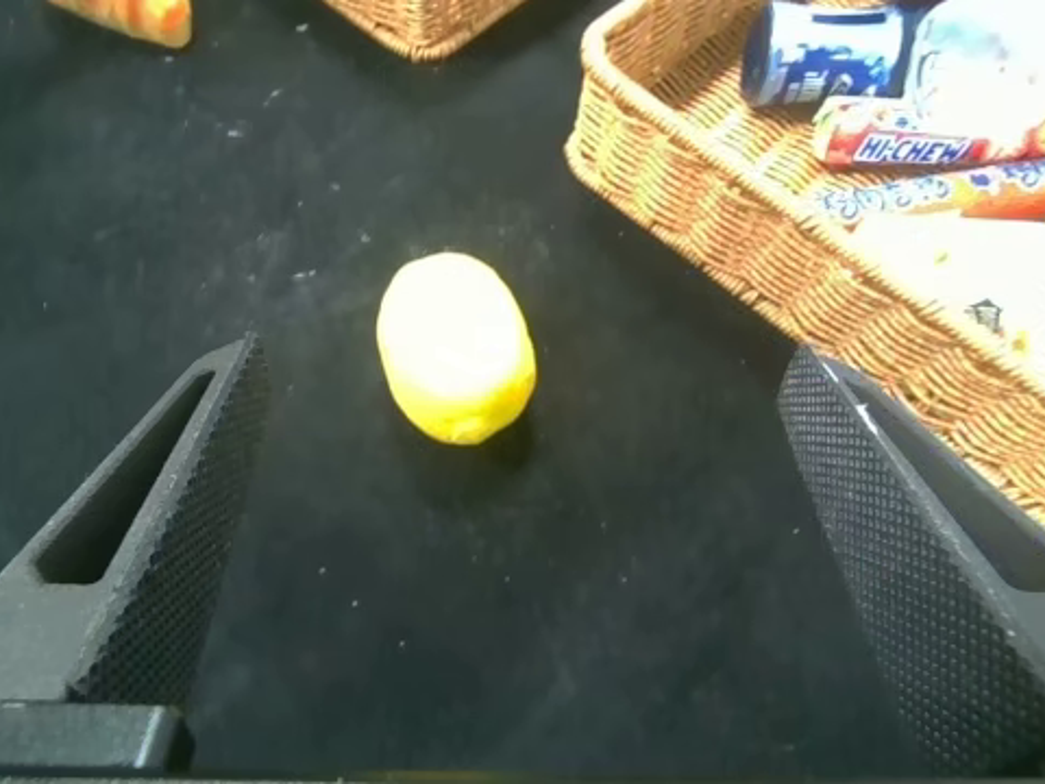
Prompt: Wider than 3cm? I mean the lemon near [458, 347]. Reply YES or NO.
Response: YES

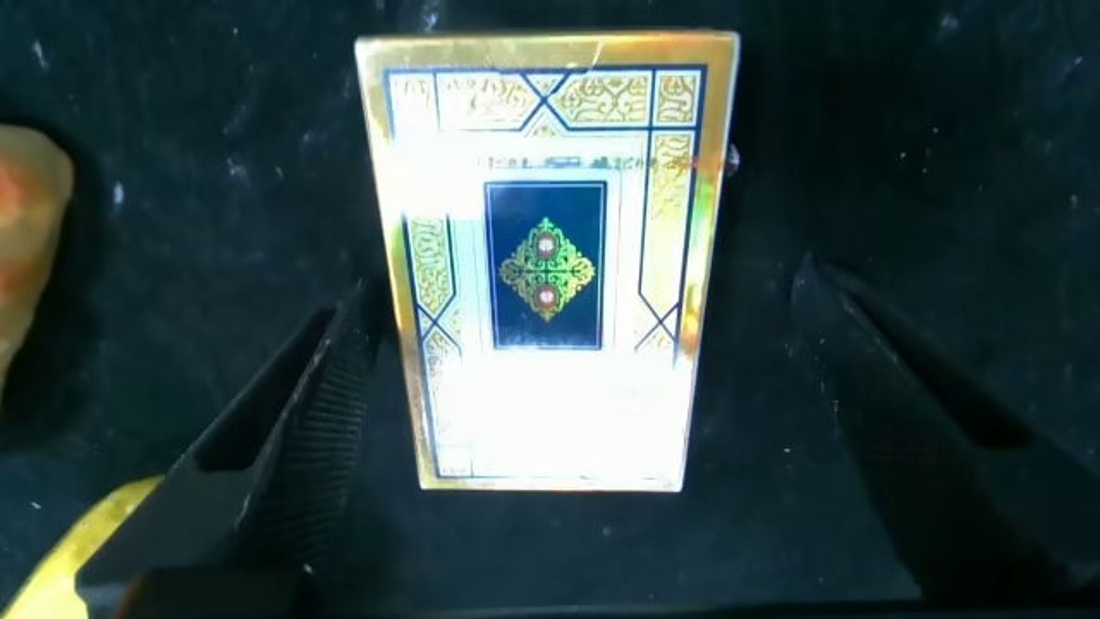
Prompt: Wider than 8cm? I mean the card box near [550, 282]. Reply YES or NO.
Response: NO

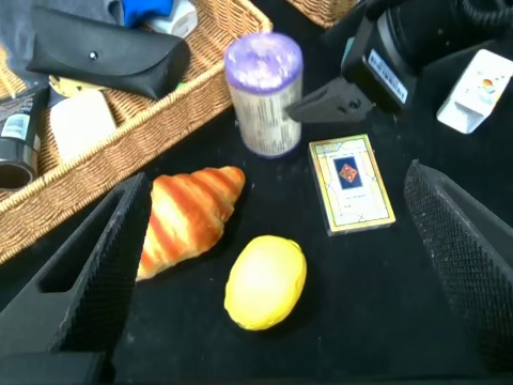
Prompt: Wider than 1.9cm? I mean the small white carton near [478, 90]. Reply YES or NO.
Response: YES

